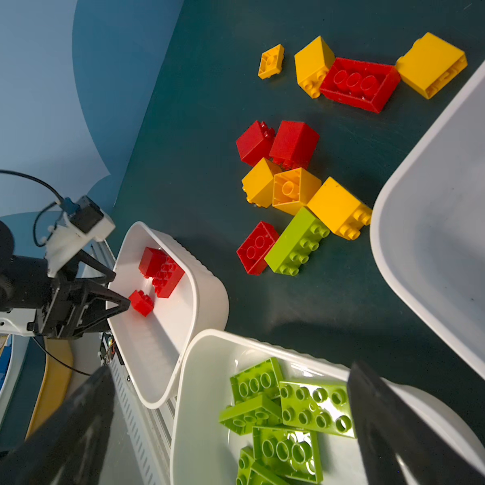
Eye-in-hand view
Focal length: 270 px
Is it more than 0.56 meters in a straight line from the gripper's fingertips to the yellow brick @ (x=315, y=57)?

no

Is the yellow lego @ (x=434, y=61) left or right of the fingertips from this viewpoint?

right

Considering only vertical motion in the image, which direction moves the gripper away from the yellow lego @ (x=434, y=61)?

down

